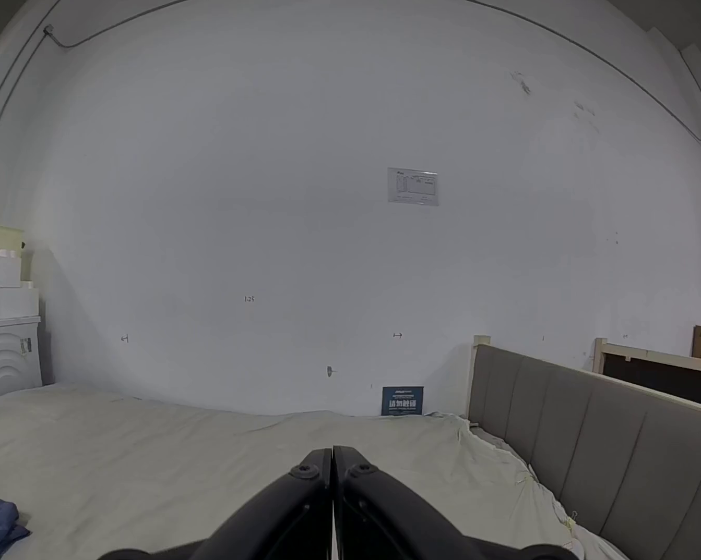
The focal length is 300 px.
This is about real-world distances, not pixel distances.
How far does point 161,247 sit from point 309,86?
3.371ft

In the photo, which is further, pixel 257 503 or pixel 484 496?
pixel 484 496

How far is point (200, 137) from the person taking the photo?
1211mm

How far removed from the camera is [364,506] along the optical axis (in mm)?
63

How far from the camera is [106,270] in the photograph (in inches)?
44.45

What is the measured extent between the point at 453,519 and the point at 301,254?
3.379 ft

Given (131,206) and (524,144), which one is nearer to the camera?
(131,206)

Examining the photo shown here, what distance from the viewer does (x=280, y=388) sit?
1128mm

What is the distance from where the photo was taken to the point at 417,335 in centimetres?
118.3

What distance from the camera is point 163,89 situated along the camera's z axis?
1227 millimetres

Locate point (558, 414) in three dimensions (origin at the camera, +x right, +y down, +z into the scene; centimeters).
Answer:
(50.2, 29.7, 54.2)

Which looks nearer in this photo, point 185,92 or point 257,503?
point 257,503

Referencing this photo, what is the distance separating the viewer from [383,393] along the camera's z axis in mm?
1152

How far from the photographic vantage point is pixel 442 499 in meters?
0.516

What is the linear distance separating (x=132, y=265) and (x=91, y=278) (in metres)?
0.294

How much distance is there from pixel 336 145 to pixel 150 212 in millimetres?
905

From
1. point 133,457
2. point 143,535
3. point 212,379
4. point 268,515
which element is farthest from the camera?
point 212,379

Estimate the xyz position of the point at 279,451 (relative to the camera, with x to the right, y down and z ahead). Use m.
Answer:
(-0.204, 0.492, 0.739)

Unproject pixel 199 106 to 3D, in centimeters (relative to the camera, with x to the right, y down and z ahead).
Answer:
(-73.6, -90.6, 122.6)

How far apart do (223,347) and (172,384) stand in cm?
31.6

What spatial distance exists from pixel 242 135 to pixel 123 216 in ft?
2.280

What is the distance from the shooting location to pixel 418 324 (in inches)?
46.75

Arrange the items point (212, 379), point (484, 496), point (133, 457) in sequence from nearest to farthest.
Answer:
1. point (484, 496)
2. point (133, 457)
3. point (212, 379)
